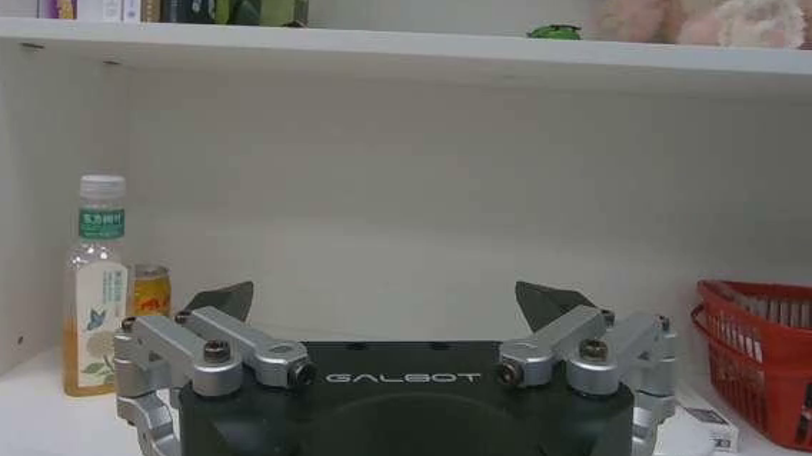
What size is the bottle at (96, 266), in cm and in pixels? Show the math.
True size ≈ 20.3 cm
Opposite edges: (93, 394), (99, 177)
Size in pixels = √((99 - 93)² + (394 - 177)²) = 217 px
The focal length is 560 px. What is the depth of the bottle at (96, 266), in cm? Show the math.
Depth = focal length · true size / size in pixels = 560 · 20.3 / 217 = 52.4 cm
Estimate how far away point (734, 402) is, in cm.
57.3
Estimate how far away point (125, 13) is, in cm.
54.5
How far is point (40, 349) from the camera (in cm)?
60.8
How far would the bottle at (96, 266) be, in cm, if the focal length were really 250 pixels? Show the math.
Depth = focal length · true size / size in pixels = 250 · 20.3 / 217 = 23.4 cm
